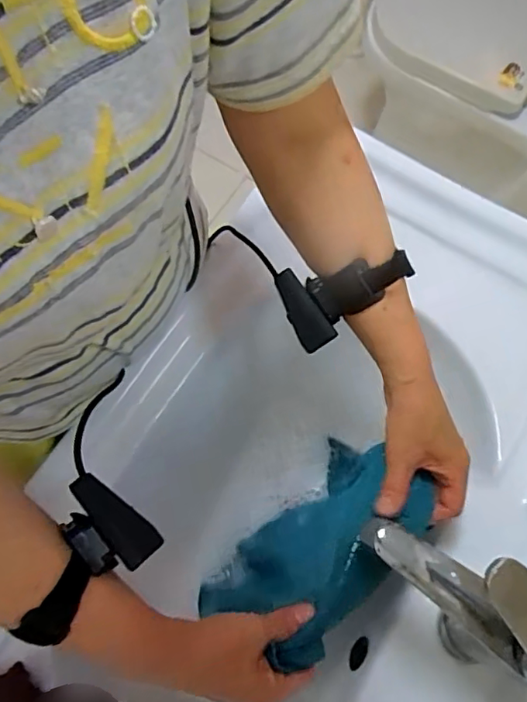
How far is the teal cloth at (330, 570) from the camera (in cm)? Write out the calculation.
Opposite edges: (429, 474), (271, 668)
True size ≈ 24.3 cm
Apparent size = sqrt((429 - 271)^2 + (668 - 474)^2) = 250 px
Focal length ≈ 540 px
Distance = focal length * true size / apparent size = 540 * 24.3 / 250 = 52.5 cm
